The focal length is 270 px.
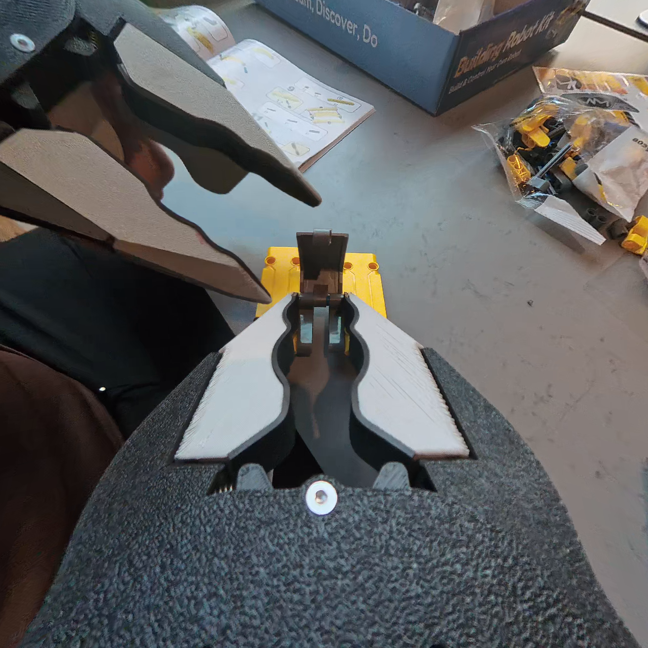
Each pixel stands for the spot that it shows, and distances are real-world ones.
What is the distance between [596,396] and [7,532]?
310mm

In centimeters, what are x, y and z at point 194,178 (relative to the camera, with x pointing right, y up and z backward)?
(-7.8, 8.8, -16.4)

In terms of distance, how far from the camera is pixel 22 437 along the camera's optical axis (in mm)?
158

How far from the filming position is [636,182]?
190 millimetres

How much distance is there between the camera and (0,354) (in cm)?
19.7

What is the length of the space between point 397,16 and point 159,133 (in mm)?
238

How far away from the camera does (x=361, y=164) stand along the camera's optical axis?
0.744ft

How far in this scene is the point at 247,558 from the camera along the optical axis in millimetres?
44

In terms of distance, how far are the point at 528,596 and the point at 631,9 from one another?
2.234 ft

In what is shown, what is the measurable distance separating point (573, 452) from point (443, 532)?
0.141 m

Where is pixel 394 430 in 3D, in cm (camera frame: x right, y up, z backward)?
(1.8, -2.7, -6.8)

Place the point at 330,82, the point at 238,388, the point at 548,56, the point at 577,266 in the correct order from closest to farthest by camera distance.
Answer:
the point at 238,388 < the point at 577,266 < the point at 330,82 < the point at 548,56

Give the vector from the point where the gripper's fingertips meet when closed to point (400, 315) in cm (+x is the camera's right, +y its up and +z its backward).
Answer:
(4.8, -0.8, -1.6)

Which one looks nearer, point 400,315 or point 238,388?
point 238,388

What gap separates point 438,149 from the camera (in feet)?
0.777

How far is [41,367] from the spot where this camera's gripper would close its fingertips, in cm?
23.5

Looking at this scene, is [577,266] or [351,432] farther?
[577,266]

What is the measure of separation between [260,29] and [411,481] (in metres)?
0.474

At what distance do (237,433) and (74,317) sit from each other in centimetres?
30.3

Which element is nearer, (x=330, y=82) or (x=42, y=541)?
(x=42, y=541)

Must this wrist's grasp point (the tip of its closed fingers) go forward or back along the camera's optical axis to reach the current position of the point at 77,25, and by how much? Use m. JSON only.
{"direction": "back", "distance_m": 0.051}

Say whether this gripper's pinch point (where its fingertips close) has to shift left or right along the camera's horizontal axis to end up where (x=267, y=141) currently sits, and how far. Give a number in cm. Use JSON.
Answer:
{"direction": "left", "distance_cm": 2.7}

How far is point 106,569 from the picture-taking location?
4.5 centimetres

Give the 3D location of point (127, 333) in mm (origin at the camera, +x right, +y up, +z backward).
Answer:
(-204, -10, -282)

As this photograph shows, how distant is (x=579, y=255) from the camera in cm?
19.0

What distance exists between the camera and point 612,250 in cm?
19.2

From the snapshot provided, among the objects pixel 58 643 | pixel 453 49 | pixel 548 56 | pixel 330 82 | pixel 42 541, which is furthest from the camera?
pixel 548 56
